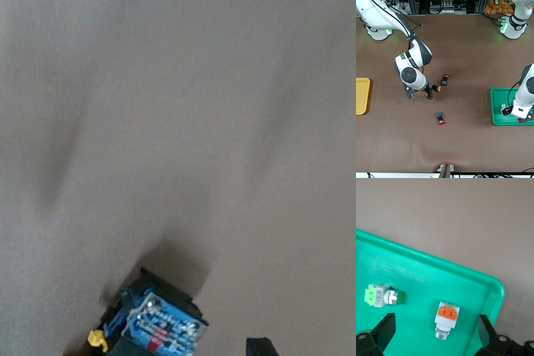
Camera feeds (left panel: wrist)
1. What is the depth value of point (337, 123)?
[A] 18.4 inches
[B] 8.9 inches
[B] 8.9 inches
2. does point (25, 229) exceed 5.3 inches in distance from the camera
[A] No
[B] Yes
[B] Yes
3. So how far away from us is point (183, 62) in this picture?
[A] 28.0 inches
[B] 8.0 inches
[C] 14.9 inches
[B] 8.0 inches
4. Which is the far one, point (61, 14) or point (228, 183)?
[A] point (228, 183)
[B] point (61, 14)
[A] point (228, 183)
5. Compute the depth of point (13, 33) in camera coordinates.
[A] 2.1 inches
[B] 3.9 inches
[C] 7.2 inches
[C] 7.2 inches
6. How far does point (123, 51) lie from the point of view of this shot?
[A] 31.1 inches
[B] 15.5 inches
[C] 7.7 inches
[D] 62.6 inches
[C] 7.7 inches
